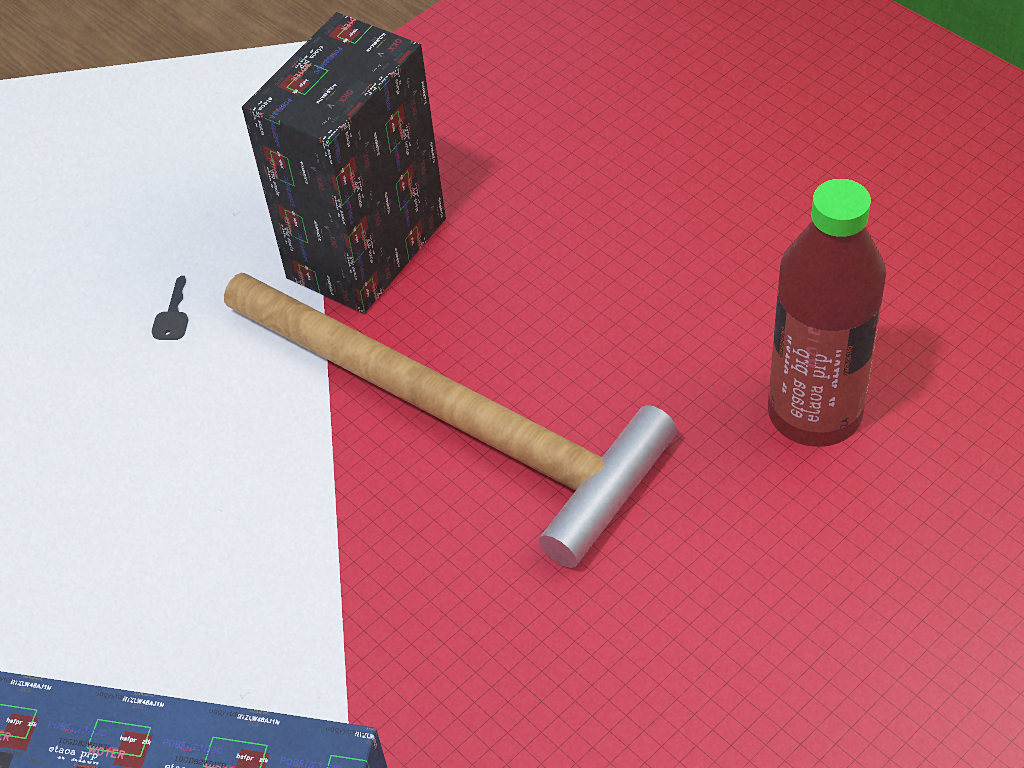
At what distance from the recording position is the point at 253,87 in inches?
49.27

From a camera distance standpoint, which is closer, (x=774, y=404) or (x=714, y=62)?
(x=774, y=404)

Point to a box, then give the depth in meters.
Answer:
[348,160], 1.012 meters

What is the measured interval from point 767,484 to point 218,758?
1.308ft

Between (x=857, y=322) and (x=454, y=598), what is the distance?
0.911ft

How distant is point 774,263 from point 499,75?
0.269 m

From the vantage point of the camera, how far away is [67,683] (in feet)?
2.540

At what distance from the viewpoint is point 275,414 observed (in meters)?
1.062

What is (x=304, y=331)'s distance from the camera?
1074mm

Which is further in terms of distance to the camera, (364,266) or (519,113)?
(519,113)

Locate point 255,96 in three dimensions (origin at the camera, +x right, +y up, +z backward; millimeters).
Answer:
(-154, 173, -1011)

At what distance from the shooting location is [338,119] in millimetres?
994

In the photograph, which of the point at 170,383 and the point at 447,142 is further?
the point at 447,142

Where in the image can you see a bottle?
(826, 320)

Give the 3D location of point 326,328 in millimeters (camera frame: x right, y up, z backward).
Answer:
(-118, 35, -1069)

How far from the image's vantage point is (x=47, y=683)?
2.543 feet

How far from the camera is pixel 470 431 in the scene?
1.026m

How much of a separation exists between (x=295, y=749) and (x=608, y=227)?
1.657 feet

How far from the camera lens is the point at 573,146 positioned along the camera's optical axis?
119.2 cm
